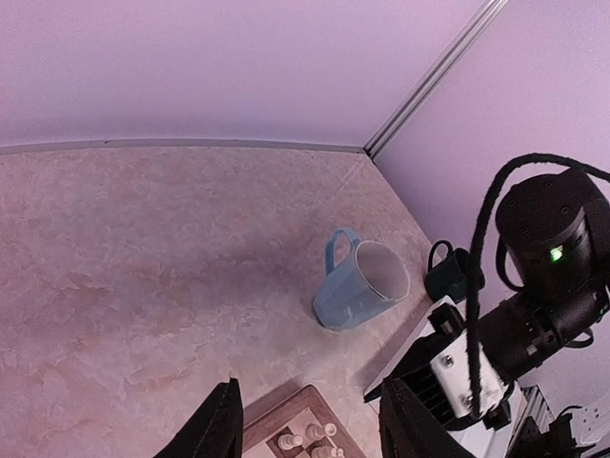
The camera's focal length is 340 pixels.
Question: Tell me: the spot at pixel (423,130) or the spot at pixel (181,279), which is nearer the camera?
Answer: The spot at pixel (181,279), by the look of it.

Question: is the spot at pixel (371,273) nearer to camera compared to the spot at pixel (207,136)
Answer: yes

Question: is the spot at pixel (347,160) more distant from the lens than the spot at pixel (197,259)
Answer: yes

